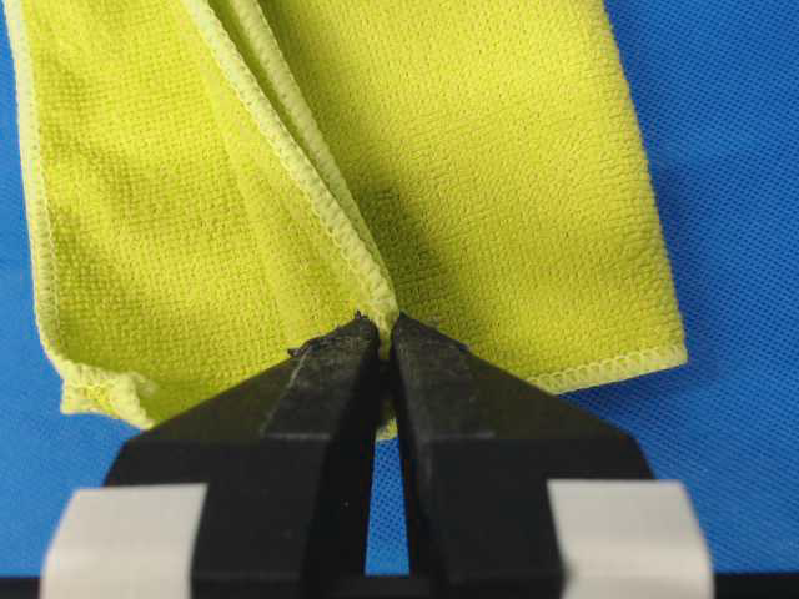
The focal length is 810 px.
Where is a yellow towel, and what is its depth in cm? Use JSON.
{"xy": [254, 171], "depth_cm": 18.5}
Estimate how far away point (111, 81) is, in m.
0.19
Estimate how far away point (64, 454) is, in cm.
20.3
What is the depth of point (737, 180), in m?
0.21
